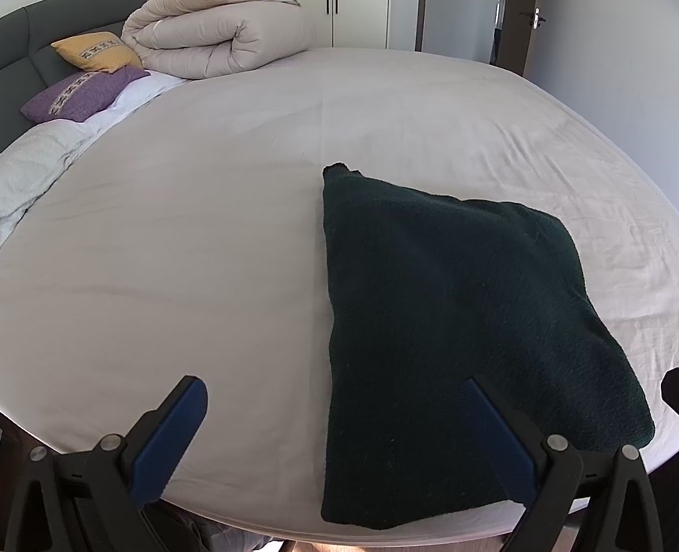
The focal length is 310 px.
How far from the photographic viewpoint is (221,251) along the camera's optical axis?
27.8 centimetres

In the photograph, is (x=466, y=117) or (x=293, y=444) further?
(x=466, y=117)

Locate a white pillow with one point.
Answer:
(7, 201)

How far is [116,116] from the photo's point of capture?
66.5cm

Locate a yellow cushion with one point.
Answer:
[97,53]

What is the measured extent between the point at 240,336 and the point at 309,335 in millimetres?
52

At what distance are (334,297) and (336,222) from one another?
0.271ft

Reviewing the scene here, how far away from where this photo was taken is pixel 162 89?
0.823m

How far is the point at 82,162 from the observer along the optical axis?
1.647 ft

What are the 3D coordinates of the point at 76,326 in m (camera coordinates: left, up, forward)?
(0.255, -0.047, 0.214)

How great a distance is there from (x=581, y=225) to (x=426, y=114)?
36.2 centimetres

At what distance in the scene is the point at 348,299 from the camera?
228mm

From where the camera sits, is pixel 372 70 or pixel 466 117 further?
pixel 372 70

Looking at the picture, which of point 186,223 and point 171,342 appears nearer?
point 171,342

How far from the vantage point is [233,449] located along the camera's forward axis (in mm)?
164

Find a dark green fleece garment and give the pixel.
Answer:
(463, 331)

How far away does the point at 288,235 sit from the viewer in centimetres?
29.3

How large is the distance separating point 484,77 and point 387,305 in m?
1.150

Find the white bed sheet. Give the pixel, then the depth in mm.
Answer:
(192, 251), 279 mm

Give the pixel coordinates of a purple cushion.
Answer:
[82,96]

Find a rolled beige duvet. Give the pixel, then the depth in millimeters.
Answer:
[217, 40], 801 millimeters

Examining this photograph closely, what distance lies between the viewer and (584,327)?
180 millimetres

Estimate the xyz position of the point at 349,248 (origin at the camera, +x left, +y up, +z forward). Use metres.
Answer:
(-0.008, 0.023, 0.259)
